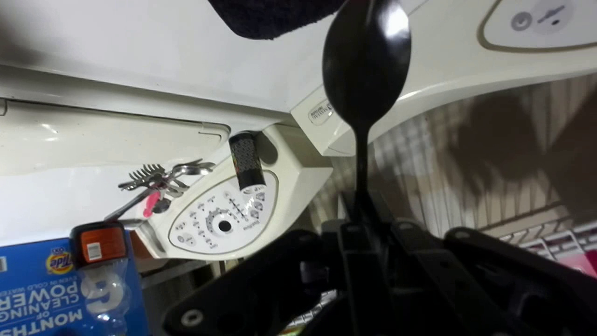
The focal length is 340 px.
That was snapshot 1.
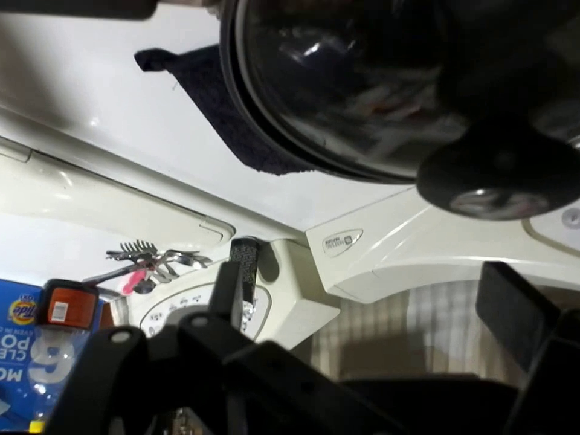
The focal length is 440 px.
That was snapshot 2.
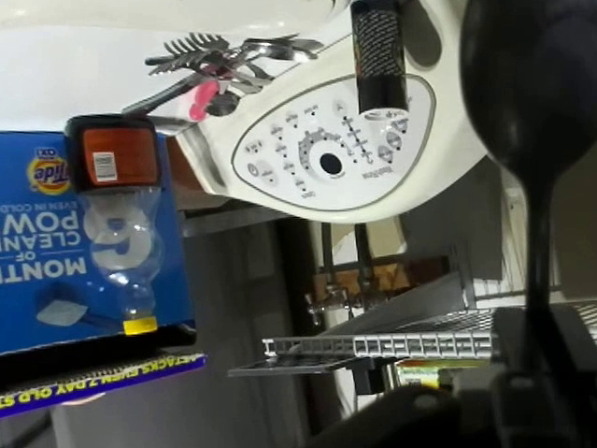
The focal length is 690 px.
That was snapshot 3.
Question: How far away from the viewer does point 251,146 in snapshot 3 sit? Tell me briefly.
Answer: Depth: 82.6 centimeters.

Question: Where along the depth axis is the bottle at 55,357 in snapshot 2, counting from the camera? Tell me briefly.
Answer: 79.2 centimeters.

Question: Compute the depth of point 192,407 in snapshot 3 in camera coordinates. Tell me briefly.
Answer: The depth is 129.1 centimeters.

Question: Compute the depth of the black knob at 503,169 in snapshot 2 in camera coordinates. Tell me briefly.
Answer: About 14.5 centimeters.

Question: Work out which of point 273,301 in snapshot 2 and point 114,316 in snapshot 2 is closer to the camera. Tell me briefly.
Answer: Going with point 273,301 in snapshot 2.

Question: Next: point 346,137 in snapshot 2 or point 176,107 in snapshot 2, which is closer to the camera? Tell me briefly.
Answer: Point 346,137 in snapshot 2 is nearer.

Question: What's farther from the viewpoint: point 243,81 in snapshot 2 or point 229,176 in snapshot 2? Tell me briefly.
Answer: I'd go with point 229,176 in snapshot 2.

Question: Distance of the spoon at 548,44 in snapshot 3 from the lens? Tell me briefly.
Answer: Depth: 14.5 centimeters.

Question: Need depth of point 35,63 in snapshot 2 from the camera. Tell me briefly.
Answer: 32.3 centimeters or so.

